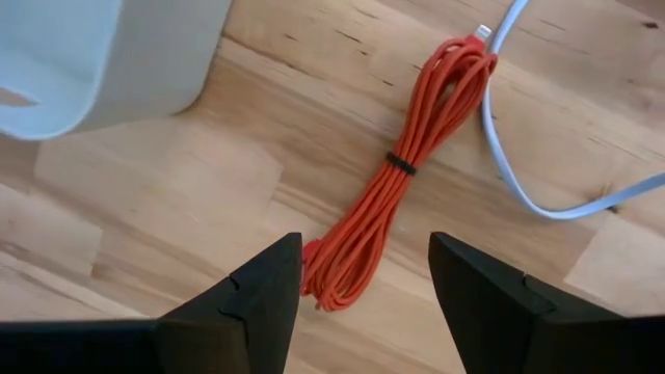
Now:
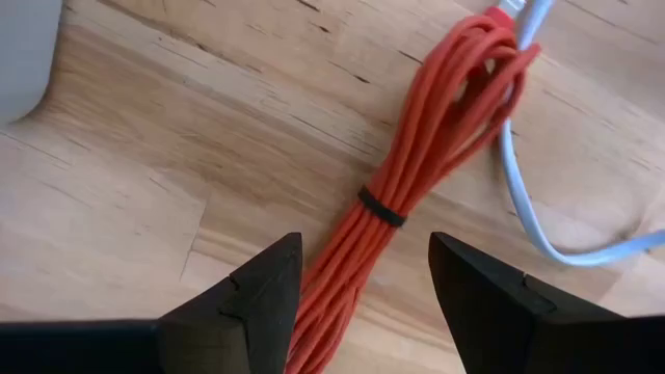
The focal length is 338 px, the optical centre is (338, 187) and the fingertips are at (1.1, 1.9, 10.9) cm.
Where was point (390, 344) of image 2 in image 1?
[409, 281]
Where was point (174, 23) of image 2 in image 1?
[274, 53]
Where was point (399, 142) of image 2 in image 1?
[409, 119]
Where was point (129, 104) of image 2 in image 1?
[244, 101]
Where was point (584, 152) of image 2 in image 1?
[549, 131]
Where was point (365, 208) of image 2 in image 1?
[388, 165]
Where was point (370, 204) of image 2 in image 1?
[392, 160]
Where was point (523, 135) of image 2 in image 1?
[500, 118]
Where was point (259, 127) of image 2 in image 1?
[322, 115]
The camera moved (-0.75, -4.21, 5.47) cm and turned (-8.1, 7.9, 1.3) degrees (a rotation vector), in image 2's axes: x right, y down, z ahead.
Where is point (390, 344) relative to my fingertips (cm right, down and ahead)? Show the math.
Same point in image 1: (409, 281)
Lens distortion: small
Corrected for the turn = (409, 281) rotated by (8.1, -7.9, -1.3) degrees = (362, 229)
Parallax in y = 229 - 344 = -115 px
Pixels from centre = 229 - 187 = 42 px
Depth = (focal length × move down - pixels from centre × move ahead) / parallax = (338 × (-4.21) - 42 × 5.47) / (-115) = (-1422.98 - 229.74) / (-115) = -1652.72 / (-115) = 14.4 cm
Right of the camera = (x - centre x) × depth / focal length = (390 - 338) × 14.4 / 338 = 2.2 cm
Down from the camera = (y - centre y) × depth / focal length = (344 - 187) × 14.4 / 338 = 6.7 cm
From the fingertips = (right, down, depth) - fingertips = (2.2, 6.7, 14.4) - (1.1, 1.9, 10.9) = (1.1, 4.8, 3.5) cm
Between the fingers? no
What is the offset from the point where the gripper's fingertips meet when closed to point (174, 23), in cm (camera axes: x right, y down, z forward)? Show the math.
Same point in image 1: (274, 53)
Lens distortion: small
Corrected for the turn = (274, 53) rotated by (8.1, -7.9, -1.3) degrees = (213, -11)
Parallax in x = 213 - 174 = 39 px
Pixels from centre = 213 - 338 = -125 px
Depth = (focal length × move right - pixels from centre × move ahead) / parallax = (338 × (-0.75) - (-125) × 5.47) / 39 = (-253.5 - (-683.75)) / 39 = 430.25 / 39 = 11.0 cm
Right of the camera = (x - centre x) × depth / focal length = (174 - 338) × 11.0 / 338 = -5.3 cm
Down from the camera = (y - centre y) × depth / focal length = (23 - 187) × 11.0 / 338 = -5.3 cm
From the fingertips = (right, down, depth) - fingertips = (-5.3, -5.3, 11.0) - (1.1, 1.9, 10.9) = (-6.4, -7.2, 0.1) cm
Between the fingers? no
